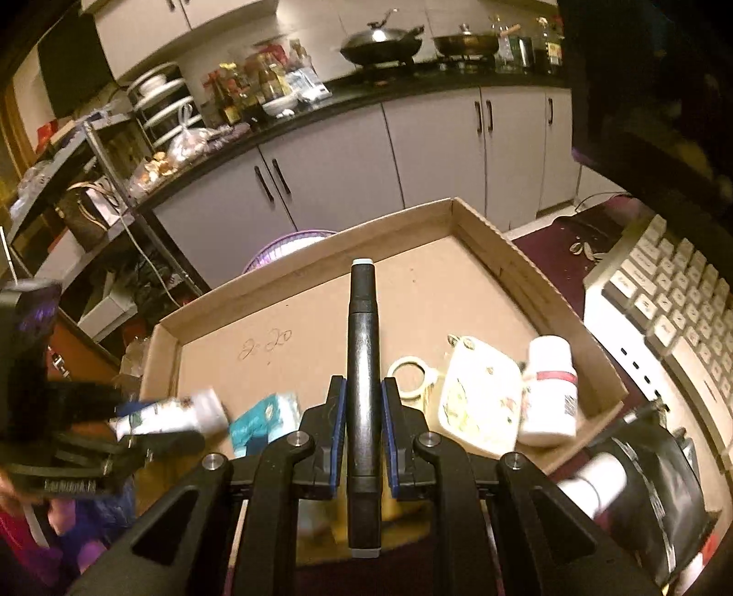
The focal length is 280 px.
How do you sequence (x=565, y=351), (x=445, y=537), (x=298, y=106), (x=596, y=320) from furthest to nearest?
(x=298, y=106) → (x=596, y=320) → (x=565, y=351) → (x=445, y=537)

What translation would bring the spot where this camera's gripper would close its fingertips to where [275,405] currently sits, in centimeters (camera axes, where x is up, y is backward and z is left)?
(-1.3, -0.8, 4.7)

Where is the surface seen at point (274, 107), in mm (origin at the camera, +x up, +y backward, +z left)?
(624, -674, 275)

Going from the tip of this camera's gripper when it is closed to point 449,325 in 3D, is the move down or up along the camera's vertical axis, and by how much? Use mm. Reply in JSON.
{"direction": "up", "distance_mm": 26}

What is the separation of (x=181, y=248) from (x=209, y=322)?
75.5 centimetres

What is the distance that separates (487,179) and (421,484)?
120.7cm

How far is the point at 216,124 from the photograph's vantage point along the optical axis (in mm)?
830

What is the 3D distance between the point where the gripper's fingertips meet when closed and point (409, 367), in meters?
0.055

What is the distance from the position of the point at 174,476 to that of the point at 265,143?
800 millimetres

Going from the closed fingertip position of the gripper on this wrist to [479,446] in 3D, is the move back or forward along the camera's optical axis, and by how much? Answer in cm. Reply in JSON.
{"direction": "back", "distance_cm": 2.4}

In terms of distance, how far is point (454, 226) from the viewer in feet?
0.763

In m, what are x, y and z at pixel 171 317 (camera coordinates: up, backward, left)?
(-0.006, -0.218, 0.179)

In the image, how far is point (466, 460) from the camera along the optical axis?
6.9 centimetres

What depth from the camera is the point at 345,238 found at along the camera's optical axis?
0.222 m

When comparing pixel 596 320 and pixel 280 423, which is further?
pixel 596 320

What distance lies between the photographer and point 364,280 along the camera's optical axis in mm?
146

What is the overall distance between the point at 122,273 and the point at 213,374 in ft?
3.306

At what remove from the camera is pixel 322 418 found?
93 mm

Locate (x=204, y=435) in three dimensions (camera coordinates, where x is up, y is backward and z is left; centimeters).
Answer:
(-8.1, -14.9, 10.3)

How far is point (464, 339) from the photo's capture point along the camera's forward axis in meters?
0.146

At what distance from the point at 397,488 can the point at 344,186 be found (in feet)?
2.967

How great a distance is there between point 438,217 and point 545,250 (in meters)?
0.104

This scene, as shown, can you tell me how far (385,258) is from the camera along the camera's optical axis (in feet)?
0.797

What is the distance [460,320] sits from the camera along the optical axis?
0.190 meters

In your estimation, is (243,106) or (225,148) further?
(243,106)

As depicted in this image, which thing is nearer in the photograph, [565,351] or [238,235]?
[565,351]

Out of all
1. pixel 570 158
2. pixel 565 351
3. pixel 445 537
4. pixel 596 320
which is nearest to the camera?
pixel 445 537
